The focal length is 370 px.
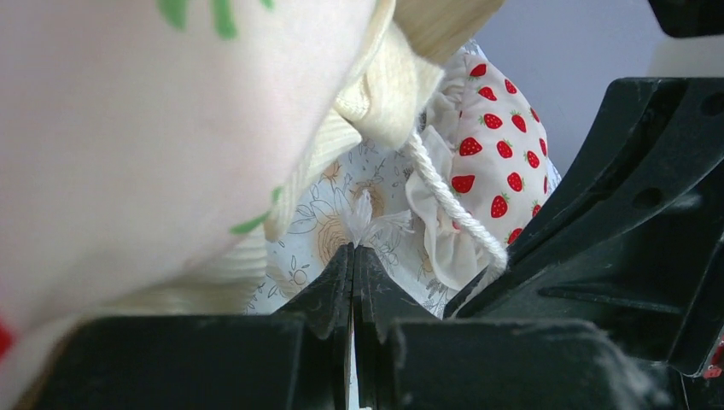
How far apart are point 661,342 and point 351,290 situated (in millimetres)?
119

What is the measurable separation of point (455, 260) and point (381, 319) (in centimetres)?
20.2

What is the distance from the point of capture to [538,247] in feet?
0.447

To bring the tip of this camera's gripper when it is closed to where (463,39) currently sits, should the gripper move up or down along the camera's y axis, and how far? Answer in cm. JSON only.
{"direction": "up", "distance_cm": 5.9}

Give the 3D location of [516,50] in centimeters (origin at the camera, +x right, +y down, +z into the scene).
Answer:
(21.4, -22.1, 50.8)

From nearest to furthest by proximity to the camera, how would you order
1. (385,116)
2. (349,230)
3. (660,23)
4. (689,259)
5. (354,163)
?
(385,116) < (689,259) < (660,23) < (349,230) < (354,163)

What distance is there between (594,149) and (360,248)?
10.0 cm

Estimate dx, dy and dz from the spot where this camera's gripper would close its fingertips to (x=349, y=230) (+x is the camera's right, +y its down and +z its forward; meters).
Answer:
(-0.007, -0.005, 0.088)

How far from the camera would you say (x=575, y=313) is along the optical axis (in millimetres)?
136

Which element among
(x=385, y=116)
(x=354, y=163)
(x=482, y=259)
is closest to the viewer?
(x=385, y=116)

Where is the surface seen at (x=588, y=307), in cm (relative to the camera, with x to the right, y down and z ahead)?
(8.4, 3.7, 13.7)

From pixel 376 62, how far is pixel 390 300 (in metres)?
0.053

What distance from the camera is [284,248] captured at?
203mm

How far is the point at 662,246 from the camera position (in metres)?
0.129

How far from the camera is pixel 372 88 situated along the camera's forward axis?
2.89 inches

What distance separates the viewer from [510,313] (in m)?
0.133

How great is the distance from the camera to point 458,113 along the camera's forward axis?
0.308 metres

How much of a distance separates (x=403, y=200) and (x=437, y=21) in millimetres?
202

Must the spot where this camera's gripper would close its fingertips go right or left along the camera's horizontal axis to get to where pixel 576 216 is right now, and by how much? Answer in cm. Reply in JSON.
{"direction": "right", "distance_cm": 8.2}

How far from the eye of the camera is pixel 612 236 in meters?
0.120

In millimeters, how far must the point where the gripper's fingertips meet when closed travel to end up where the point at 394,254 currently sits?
110

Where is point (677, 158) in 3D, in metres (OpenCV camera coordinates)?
(0.100, -0.016, 0.116)

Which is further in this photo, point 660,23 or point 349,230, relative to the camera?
point 349,230

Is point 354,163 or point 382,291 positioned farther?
point 354,163

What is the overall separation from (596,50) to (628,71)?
4.9cm

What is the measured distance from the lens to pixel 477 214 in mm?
265

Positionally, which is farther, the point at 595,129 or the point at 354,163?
the point at 354,163
